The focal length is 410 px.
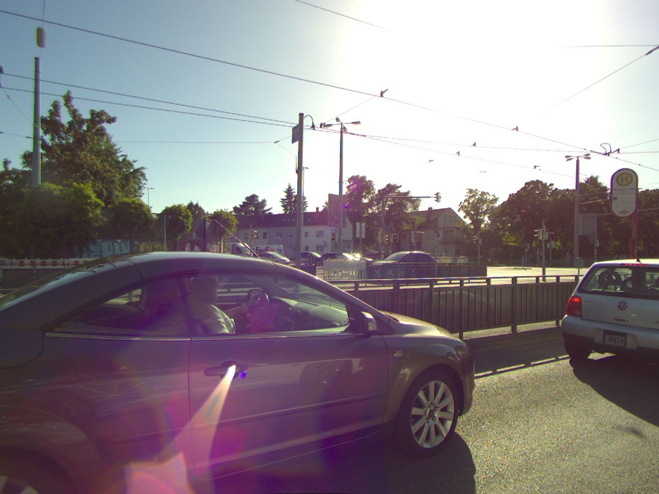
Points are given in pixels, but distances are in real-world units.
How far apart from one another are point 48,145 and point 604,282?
88.3 ft

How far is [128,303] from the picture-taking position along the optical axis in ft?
10.5

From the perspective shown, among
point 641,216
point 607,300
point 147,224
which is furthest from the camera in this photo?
point 641,216

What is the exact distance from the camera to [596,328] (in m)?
5.52

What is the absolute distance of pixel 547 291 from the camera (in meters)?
8.22

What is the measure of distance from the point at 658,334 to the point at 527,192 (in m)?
69.5

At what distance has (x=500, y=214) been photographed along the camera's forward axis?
7260 centimetres

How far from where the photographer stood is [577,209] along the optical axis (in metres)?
60.7

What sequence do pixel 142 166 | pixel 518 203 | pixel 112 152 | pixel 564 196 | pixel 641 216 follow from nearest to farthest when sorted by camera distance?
pixel 112 152, pixel 142 166, pixel 564 196, pixel 518 203, pixel 641 216

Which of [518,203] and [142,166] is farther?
[518,203]

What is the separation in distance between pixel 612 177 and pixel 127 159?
47657 millimetres

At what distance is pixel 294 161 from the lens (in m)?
5.12

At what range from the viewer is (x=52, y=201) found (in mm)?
19441

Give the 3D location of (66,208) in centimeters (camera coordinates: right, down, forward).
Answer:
(-1274, -176, 1911)

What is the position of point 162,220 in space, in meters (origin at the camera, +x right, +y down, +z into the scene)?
(-8.60, -1.30, 20.55)

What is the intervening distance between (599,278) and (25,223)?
22.1 m

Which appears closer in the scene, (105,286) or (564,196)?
(105,286)

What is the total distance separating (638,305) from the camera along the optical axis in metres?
5.21

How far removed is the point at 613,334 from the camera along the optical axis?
5408mm

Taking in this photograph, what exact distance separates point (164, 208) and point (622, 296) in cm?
2300

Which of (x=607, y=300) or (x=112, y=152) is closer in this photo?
(x=607, y=300)

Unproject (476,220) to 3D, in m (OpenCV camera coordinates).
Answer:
(26.25, -4.61, 74.02)

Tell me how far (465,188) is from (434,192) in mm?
43235
